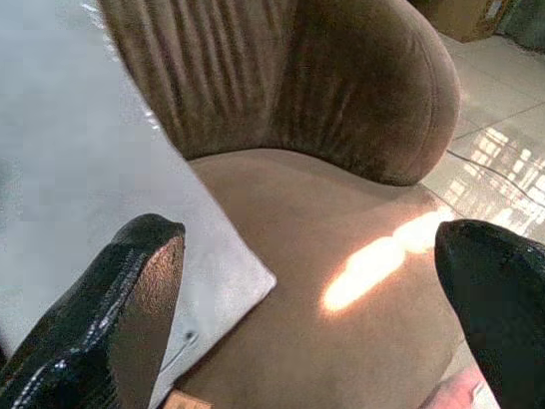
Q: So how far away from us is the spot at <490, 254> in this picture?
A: About 3.2 inches
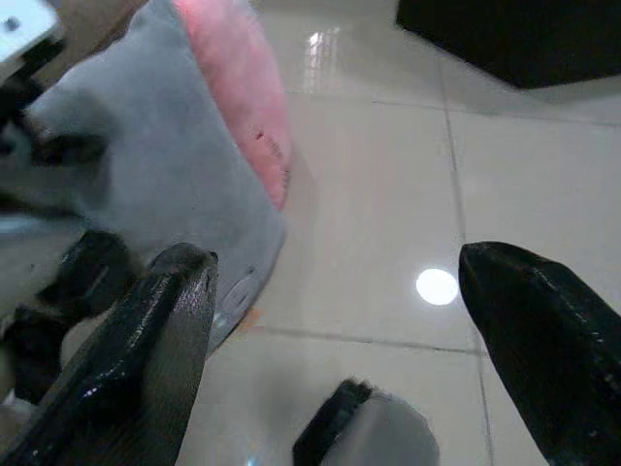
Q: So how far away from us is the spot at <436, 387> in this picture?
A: About 21.5 inches
